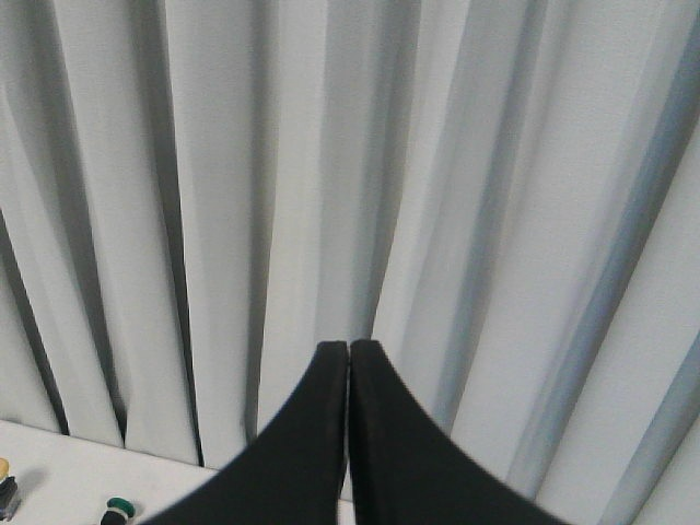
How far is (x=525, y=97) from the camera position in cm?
44.2

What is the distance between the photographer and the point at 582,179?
17.60 inches

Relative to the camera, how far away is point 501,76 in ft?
1.414

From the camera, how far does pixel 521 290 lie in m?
0.522

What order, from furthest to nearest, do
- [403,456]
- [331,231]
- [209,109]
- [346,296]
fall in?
[346,296], [331,231], [209,109], [403,456]

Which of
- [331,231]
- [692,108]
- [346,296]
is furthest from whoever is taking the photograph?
[346,296]

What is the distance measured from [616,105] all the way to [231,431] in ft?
1.951

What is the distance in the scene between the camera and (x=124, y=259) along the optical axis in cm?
59.7

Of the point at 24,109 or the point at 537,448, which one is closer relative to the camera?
the point at 24,109

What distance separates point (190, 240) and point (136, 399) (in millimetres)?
299

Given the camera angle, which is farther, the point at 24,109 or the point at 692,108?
the point at 24,109

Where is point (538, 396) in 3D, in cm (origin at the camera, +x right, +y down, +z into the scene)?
(20.9, 16.0, 59.0)

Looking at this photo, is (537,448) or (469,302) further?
(537,448)

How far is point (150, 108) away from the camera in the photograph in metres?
0.526

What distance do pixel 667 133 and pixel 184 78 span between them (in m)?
0.397

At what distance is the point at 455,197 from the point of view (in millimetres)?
490

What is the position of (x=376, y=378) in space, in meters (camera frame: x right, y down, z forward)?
(0.005, 0.023, 0.094)

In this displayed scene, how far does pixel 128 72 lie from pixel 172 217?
16.0cm

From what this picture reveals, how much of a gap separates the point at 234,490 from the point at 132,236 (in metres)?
0.564

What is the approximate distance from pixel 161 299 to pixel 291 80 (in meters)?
0.315

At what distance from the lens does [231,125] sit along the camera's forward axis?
0.500 m

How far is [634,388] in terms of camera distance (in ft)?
1.810

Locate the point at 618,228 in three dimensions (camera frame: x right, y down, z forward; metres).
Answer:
(0.238, -0.019, 0.475)
